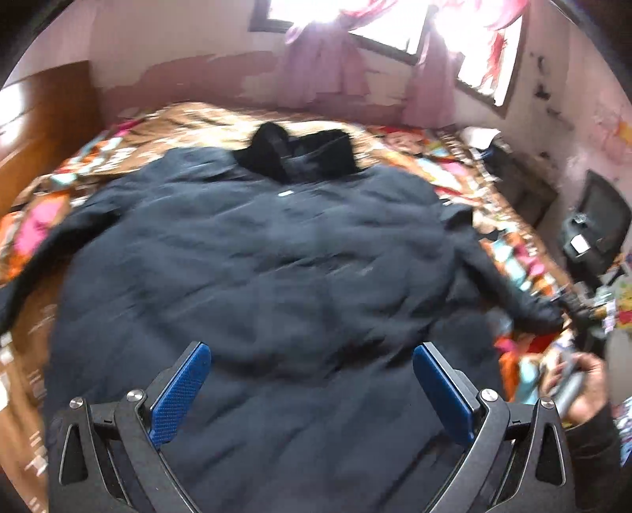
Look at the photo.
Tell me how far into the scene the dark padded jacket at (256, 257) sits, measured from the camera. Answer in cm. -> 26.1
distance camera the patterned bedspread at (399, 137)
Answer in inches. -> 39.4
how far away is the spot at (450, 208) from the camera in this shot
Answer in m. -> 0.378
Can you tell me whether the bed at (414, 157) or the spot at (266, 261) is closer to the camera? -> spot at (266, 261)
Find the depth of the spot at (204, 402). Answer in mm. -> 153
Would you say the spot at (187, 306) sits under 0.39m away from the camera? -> yes
